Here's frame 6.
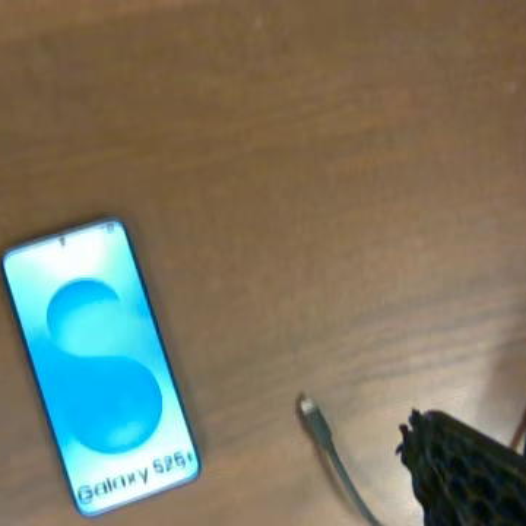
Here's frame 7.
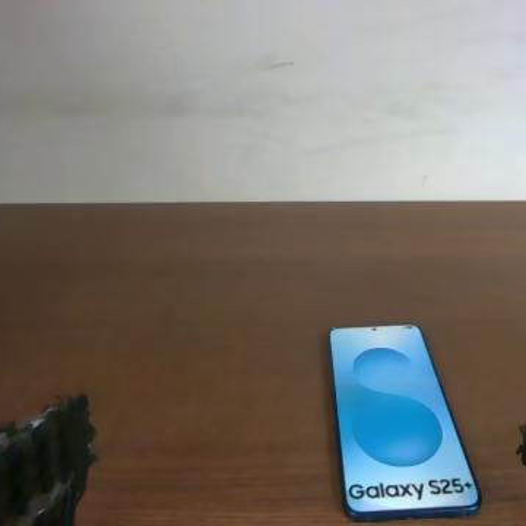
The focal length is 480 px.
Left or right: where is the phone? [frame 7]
right
